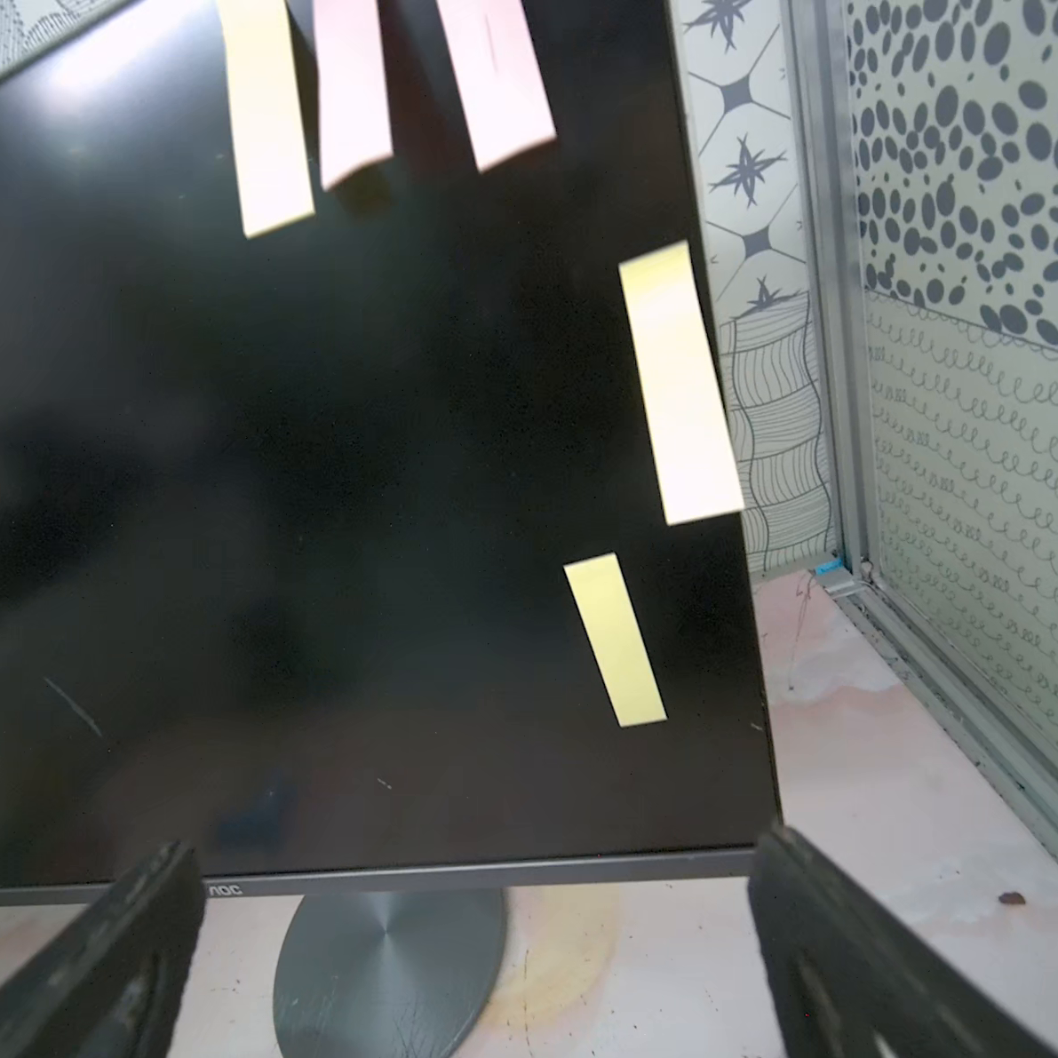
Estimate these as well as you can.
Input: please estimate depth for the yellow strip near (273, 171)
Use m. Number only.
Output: 0.150
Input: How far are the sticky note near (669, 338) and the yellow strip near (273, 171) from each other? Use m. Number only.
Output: 0.114
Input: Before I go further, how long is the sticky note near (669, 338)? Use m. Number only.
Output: 0.073
